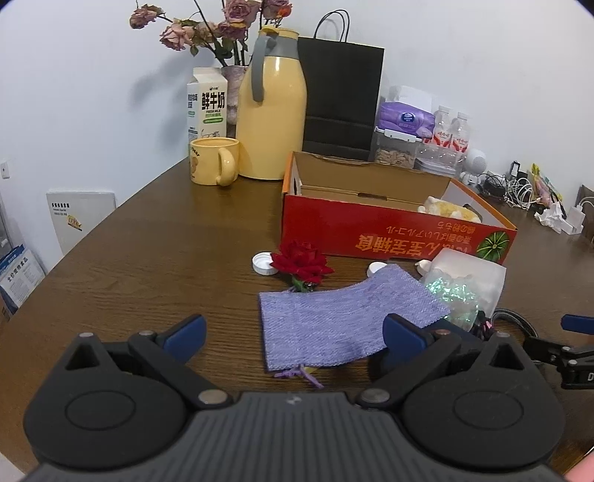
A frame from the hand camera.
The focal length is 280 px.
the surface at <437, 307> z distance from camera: 189 millimetres.
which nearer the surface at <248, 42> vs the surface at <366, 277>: The surface at <366, 277>.
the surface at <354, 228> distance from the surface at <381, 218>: 33 millimetres.
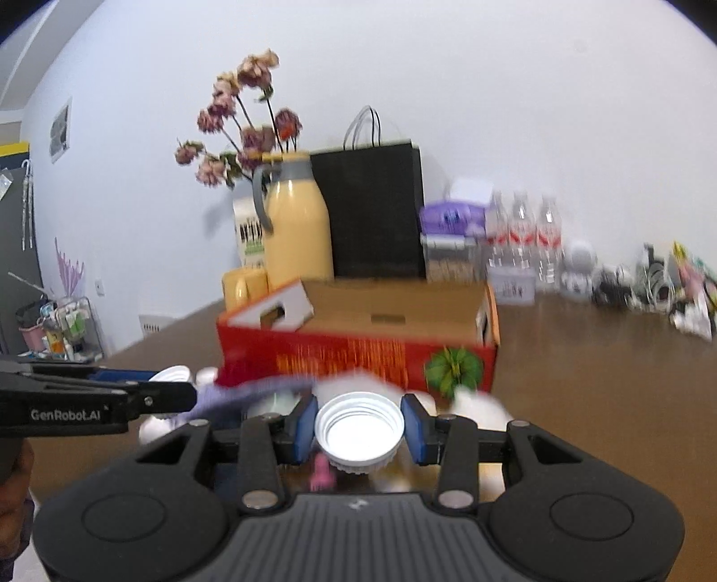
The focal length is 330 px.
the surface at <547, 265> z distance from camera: 651 millimetres.
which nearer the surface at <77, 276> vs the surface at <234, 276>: The surface at <234, 276>.
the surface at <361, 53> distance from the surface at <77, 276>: 1884 millimetres.
